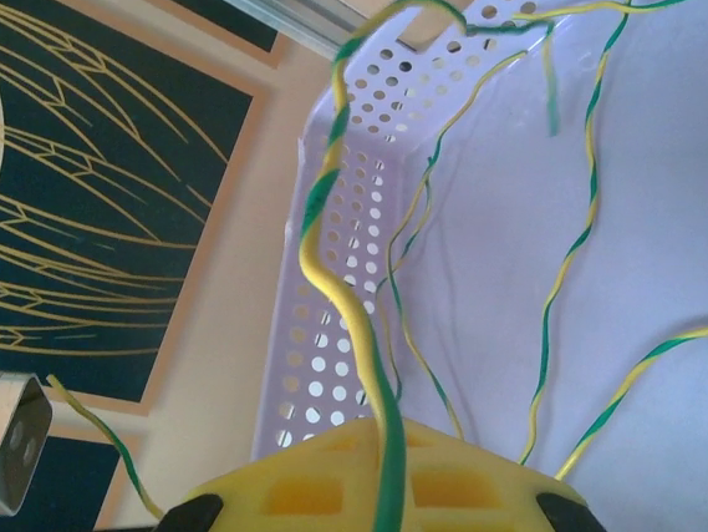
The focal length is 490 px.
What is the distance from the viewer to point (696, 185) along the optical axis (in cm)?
17.6

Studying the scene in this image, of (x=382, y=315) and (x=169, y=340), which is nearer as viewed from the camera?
(x=382, y=315)

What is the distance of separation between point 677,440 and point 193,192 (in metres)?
0.412

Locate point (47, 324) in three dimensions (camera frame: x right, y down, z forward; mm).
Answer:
(-262, 50, 426)

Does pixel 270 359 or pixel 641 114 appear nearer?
pixel 641 114

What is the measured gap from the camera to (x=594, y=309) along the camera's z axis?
0.648ft

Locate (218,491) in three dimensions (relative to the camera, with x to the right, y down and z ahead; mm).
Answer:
(-18, 30, 66)

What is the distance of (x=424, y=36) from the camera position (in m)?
0.296

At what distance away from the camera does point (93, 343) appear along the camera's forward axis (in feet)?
1.450

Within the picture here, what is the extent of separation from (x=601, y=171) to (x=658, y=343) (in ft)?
0.270

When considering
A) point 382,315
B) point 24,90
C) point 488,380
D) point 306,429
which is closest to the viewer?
point 488,380

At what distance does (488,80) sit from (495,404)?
0.655 ft

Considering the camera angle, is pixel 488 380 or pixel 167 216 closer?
pixel 488 380

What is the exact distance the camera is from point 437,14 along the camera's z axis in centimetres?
28.2

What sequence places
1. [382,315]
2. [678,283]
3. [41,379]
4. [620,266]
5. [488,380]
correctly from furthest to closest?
[41,379], [382,315], [488,380], [620,266], [678,283]

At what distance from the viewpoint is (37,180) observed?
0.407 metres

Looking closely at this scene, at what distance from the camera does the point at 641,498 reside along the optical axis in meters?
0.161

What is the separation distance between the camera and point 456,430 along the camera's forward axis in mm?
244

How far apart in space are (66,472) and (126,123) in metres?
0.316

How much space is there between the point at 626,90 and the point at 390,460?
21.5cm

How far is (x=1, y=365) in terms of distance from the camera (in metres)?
0.417

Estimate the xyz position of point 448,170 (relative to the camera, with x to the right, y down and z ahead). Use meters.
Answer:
(0.063, -0.063, 0.324)

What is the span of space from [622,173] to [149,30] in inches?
15.66
